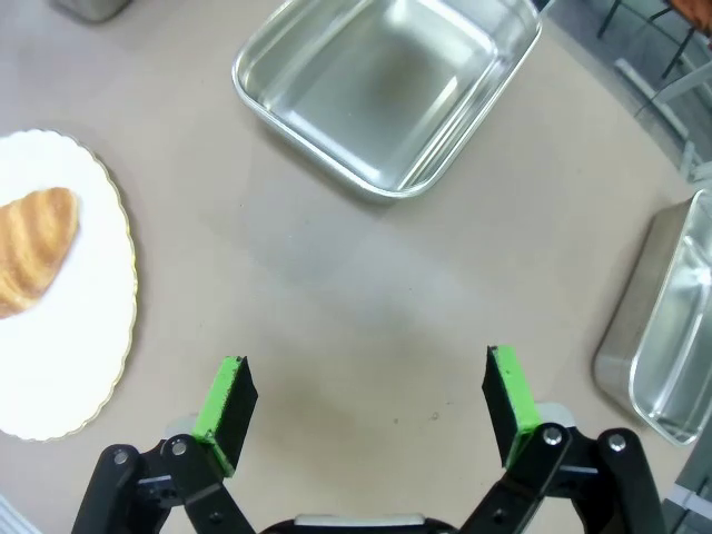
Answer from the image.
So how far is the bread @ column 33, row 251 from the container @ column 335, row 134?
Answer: About 20.8 cm.
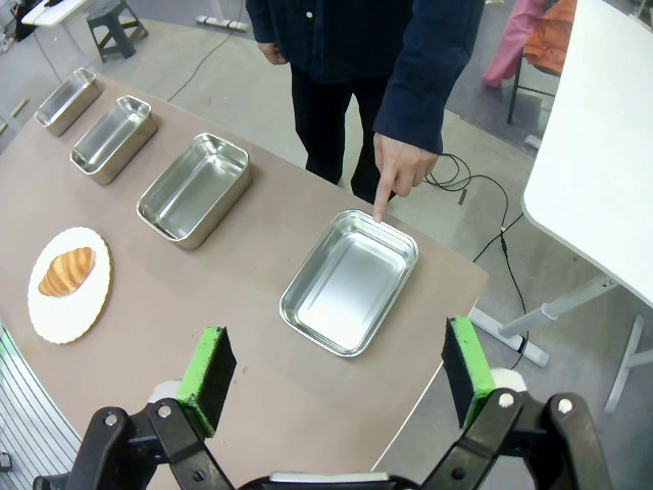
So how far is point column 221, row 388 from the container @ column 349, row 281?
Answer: About 41.1 cm.
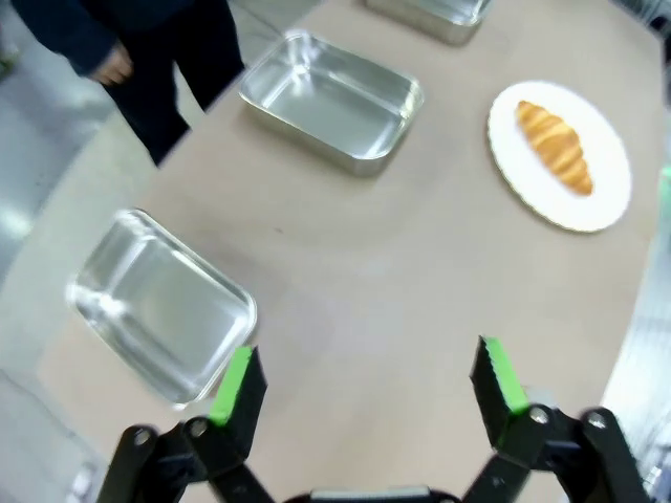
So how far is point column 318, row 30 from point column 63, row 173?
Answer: About 157.3 cm.
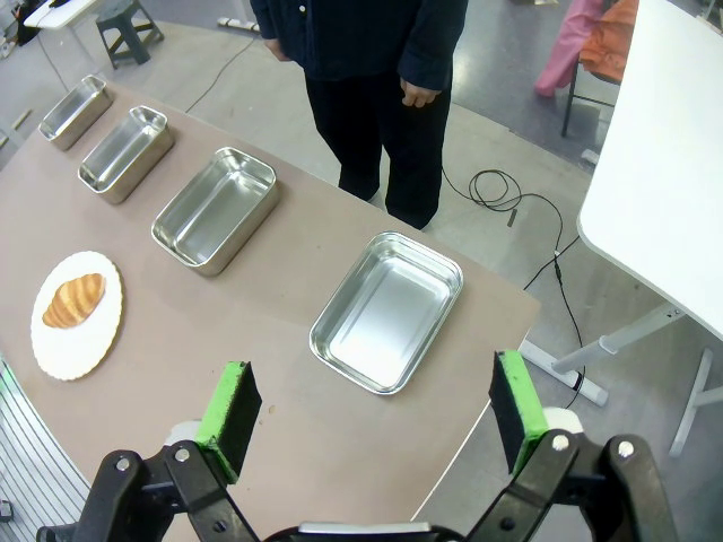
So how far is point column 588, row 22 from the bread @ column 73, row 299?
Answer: About 203.6 cm.
